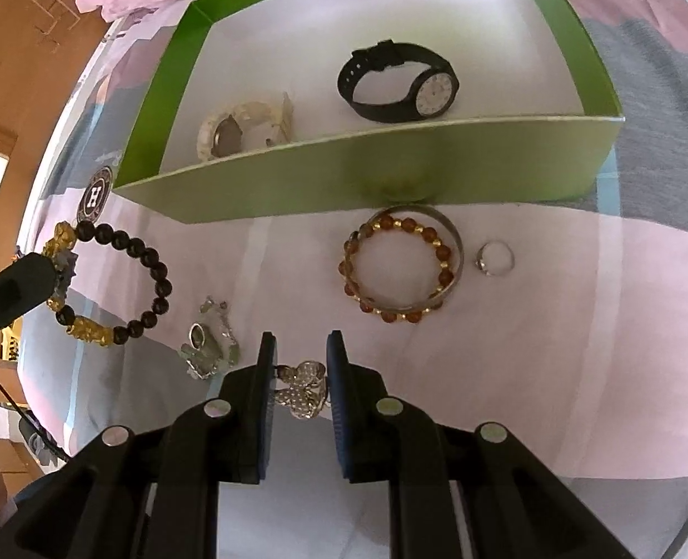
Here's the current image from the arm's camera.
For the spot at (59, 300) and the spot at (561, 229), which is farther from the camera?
The spot at (561, 229)
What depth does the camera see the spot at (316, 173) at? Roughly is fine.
6 inches
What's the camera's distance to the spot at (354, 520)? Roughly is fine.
6 inches
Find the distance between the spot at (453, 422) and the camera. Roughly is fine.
6 inches
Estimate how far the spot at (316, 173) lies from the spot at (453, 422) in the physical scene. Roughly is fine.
5 inches
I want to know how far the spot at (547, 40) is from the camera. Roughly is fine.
6 inches
